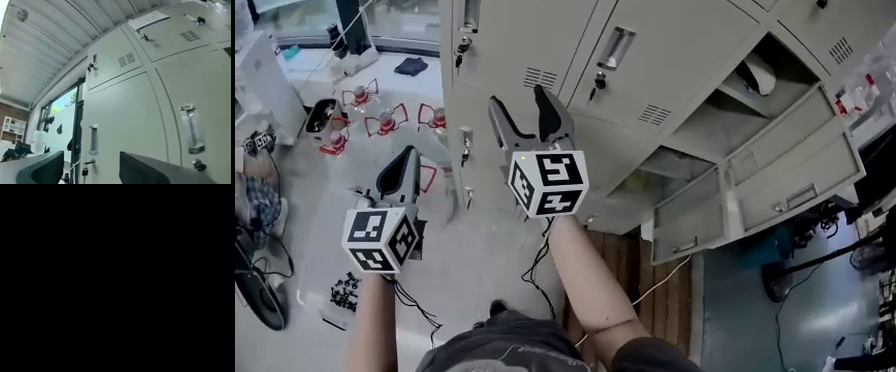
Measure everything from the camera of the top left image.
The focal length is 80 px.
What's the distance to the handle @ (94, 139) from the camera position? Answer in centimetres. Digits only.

25.3

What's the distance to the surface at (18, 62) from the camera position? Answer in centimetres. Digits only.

123.3

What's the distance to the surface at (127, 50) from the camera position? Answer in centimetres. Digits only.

38.8

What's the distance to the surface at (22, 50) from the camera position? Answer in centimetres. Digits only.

111.3

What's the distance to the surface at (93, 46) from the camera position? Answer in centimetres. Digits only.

59.7

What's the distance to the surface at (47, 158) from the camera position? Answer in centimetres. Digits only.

4.2

